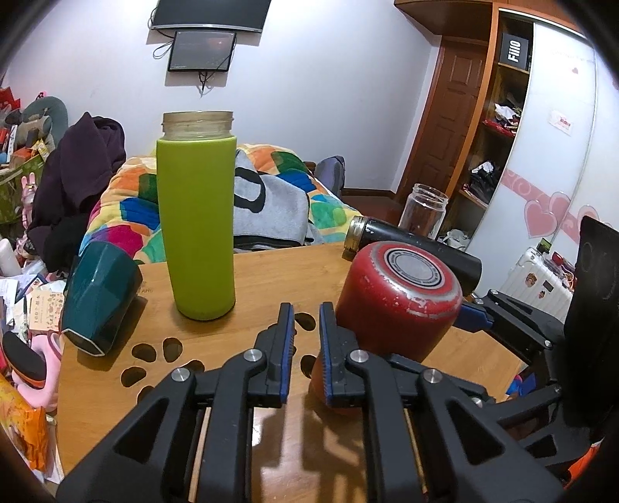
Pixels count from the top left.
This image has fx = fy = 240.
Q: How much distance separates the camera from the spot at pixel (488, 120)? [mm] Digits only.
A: 1028
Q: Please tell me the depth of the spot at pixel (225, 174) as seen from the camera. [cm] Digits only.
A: 15.6
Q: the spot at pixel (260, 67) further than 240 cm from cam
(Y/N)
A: N
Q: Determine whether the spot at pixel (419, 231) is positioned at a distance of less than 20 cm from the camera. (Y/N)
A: N
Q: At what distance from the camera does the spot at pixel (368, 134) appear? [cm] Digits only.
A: 197.1
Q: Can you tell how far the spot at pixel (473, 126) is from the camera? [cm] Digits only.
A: 104.0
